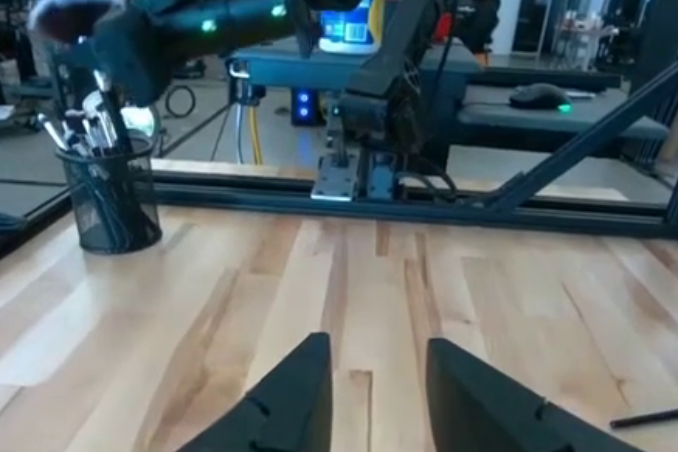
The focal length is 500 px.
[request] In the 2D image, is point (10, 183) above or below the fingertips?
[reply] above
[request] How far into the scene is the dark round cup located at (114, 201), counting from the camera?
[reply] 483 mm
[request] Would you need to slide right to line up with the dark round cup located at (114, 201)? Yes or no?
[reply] no
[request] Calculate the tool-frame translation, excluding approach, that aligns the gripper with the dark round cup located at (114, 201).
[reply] 229 mm to the left and 47 mm down
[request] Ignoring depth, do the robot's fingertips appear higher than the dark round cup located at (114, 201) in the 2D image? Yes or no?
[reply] no
